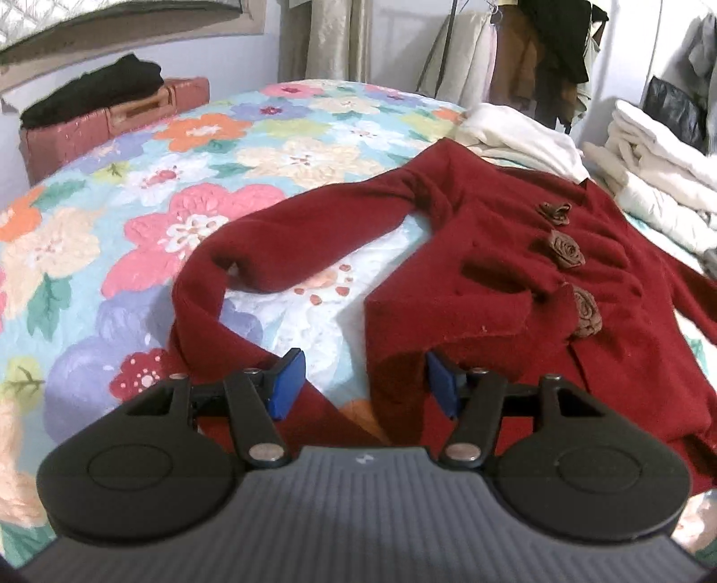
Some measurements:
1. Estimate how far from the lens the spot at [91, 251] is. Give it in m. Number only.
0.229
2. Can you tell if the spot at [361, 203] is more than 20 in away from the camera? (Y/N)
N
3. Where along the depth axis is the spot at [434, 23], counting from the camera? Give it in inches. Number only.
45.3
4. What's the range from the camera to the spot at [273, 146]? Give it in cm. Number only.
41.9
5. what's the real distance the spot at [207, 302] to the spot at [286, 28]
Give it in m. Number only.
1.489
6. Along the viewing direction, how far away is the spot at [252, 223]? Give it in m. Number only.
0.218
